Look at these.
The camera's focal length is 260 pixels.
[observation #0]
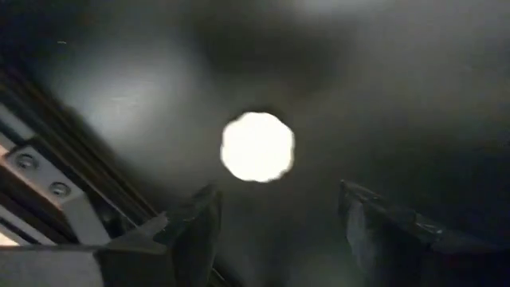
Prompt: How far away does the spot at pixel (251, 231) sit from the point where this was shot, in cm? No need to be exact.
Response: 21 centimetres

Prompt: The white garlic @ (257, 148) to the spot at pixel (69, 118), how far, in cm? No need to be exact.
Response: 11 centimetres

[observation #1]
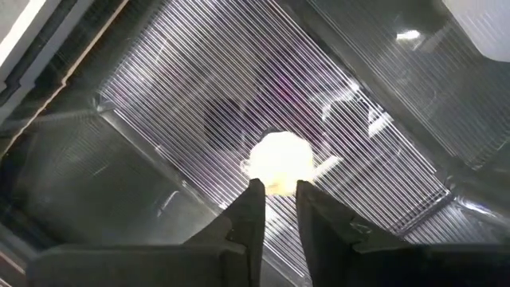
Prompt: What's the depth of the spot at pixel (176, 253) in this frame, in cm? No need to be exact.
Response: 3 centimetres

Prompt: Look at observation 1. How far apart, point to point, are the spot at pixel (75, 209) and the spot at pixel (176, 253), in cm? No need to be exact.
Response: 21 centimetres

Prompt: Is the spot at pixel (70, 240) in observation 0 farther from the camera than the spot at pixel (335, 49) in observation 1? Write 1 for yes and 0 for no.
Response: 1

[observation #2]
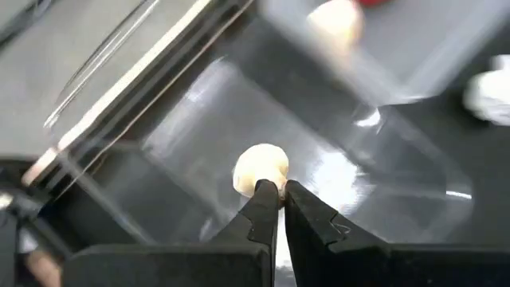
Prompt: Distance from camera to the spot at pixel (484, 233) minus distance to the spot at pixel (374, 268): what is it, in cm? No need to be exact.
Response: 21 centimetres

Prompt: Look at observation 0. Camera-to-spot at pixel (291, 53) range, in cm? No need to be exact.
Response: 14 centimetres

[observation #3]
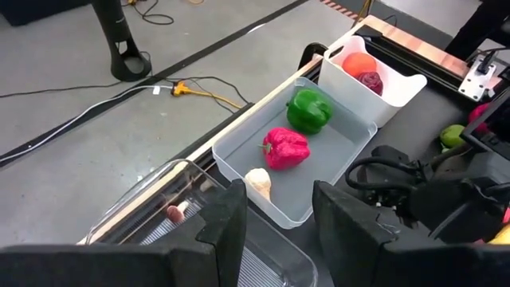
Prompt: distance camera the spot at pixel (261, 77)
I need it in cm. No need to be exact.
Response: 186 centimetres

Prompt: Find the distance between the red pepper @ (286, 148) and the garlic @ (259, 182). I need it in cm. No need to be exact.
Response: 7 centimetres

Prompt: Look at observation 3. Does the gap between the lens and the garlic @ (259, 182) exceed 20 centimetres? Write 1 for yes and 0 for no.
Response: 1

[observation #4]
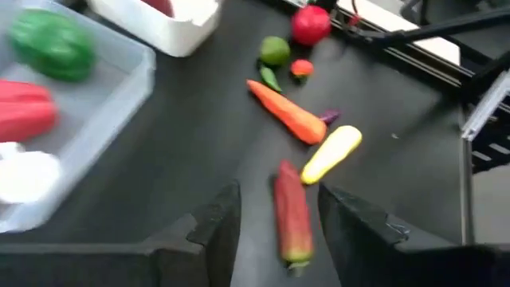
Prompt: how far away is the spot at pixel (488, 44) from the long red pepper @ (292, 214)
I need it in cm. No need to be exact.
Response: 147 centimetres

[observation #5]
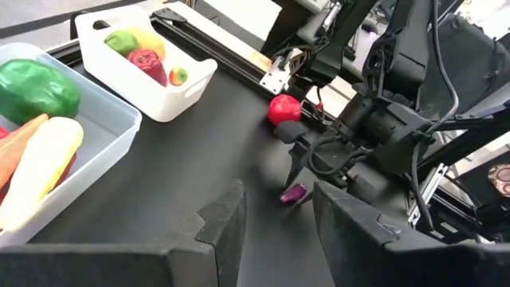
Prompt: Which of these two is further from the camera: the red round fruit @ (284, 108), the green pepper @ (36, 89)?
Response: The red round fruit

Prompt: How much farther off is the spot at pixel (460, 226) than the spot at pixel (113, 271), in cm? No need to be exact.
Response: 62 centimetres

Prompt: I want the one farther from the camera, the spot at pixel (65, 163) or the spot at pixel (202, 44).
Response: The spot at pixel (202, 44)

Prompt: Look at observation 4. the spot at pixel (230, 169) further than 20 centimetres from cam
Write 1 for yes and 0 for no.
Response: 1

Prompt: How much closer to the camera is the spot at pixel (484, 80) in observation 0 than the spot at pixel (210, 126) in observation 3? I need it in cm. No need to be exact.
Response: 143 centimetres

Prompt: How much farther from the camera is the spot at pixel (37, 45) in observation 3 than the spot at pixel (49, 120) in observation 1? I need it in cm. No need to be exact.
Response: 165 centimetres

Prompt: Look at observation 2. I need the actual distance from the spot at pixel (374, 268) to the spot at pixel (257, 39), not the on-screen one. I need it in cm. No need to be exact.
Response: 27 centimetres

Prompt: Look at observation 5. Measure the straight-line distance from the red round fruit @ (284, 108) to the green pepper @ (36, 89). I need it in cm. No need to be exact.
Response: 39 centimetres

